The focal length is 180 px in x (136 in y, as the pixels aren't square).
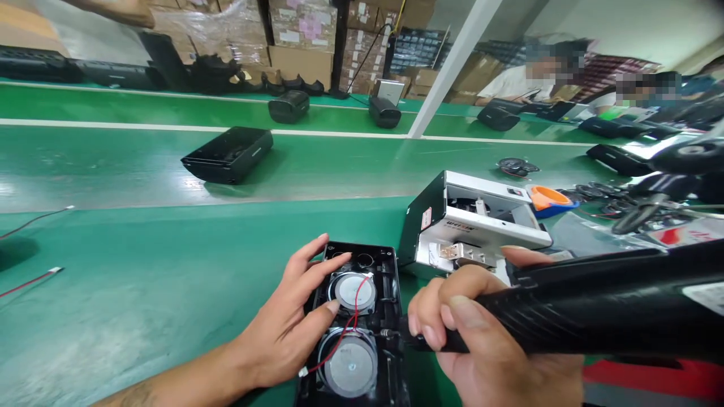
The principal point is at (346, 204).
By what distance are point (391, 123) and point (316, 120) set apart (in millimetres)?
336

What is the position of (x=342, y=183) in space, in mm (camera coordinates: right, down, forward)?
(-10, -68, 440)

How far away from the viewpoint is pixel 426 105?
0.602 metres

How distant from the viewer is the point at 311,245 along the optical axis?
0.747 ft

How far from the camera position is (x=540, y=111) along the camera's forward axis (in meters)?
1.333

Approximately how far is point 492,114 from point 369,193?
103.8 cm

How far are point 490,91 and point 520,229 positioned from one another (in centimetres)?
199.0

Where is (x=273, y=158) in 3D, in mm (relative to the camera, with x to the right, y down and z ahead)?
(-199, -166, 487)

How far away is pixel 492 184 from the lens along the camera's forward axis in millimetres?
261

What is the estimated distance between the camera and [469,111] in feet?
5.517

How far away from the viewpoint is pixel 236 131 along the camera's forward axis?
1.528 feet

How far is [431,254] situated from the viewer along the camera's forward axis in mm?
238

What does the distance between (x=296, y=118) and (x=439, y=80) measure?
486 mm

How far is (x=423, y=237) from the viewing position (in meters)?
0.253

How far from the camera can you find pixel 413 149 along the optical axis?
2.108ft

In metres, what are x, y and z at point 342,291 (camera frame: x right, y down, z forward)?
(-0.005, 0.141, 0.217)
